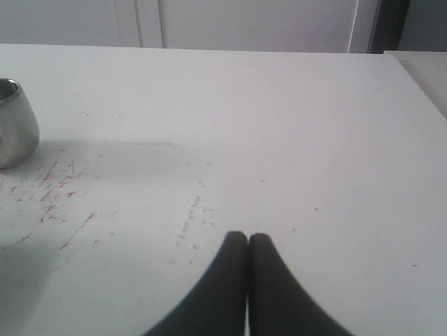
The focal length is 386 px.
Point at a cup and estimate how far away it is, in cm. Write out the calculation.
Pixel: (14, 123)
Edges: (18, 83), (18, 164)
Apparent size = 164 - 83 = 81 px
True size ≈ 8.2 cm
Distance from the camera = focal length * true size / apparent size = 386 * 8.2 / 81 = 39.1 cm
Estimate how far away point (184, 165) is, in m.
0.423
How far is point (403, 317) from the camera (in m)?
0.277
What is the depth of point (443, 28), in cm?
103.1
